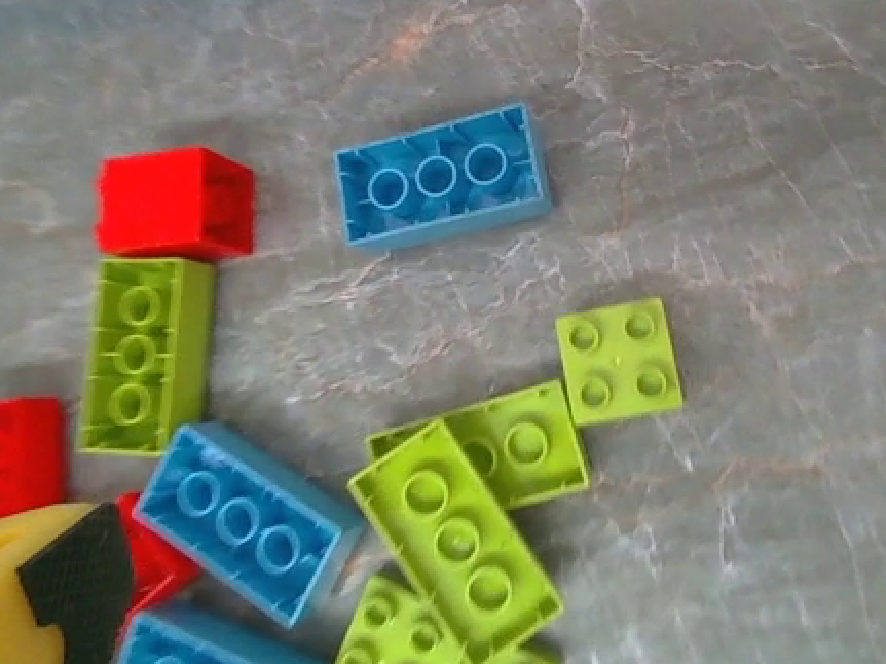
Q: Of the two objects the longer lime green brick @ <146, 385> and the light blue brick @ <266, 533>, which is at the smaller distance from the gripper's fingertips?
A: the light blue brick
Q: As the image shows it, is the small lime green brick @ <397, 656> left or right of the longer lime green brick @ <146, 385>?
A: right
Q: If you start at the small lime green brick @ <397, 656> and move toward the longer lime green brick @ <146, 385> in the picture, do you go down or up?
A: up
